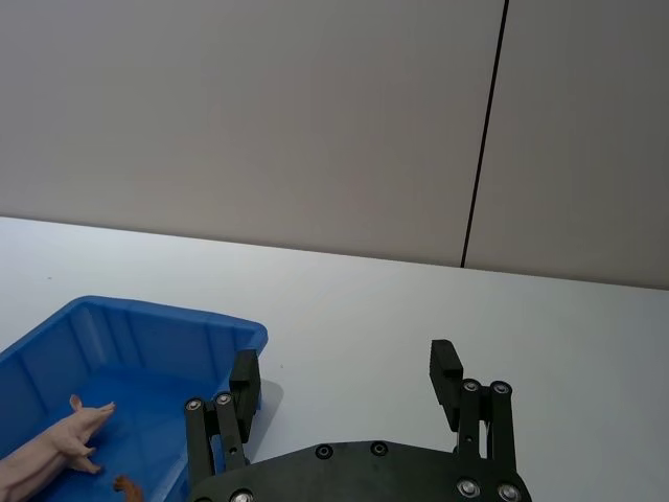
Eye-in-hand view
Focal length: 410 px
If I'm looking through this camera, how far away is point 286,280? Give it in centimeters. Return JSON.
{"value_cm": 50.8}
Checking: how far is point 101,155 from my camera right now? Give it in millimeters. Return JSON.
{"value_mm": 580}
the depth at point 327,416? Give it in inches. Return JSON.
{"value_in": 13.2}
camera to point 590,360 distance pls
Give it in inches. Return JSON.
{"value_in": 15.3}
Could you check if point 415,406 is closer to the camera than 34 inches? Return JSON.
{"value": true}
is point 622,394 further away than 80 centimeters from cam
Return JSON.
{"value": false}
